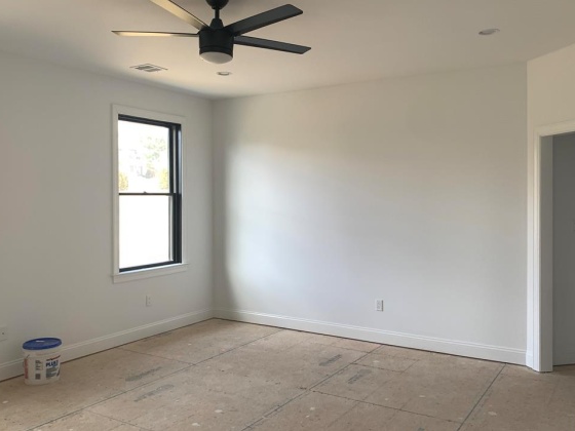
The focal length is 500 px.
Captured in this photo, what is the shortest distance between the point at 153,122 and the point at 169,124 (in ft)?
0.87

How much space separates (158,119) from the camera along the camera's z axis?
5.42 m

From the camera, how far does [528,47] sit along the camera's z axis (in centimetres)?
394

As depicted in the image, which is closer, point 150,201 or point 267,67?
point 267,67

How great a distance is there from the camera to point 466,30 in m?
3.54

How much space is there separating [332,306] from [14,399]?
3069mm

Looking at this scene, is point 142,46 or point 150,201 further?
point 150,201

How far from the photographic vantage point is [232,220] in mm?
6110

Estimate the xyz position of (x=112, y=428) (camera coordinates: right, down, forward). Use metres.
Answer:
(-1.13, 1.37, 3.19)

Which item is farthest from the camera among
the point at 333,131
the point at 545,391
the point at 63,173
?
the point at 333,131

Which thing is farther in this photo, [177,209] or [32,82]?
[177,209]

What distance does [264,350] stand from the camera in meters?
4.87

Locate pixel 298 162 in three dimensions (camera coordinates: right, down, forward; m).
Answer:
(0.12, -0.59, 5.58)

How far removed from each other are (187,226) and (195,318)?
3.69 feet

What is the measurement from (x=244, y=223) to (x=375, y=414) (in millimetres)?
3104

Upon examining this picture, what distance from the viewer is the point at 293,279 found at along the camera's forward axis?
565 cm

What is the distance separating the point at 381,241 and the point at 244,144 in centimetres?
206

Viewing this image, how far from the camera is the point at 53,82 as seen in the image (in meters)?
4.39

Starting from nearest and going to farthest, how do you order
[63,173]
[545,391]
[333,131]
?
1. [545,391]
2. [63,173]
3. [333,131]

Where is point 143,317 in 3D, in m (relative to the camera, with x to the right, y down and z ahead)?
(-1.55, 1.10, 5.32)

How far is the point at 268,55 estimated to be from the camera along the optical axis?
4.19 meters

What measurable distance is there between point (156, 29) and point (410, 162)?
8.80 ft

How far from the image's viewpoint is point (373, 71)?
4.70m
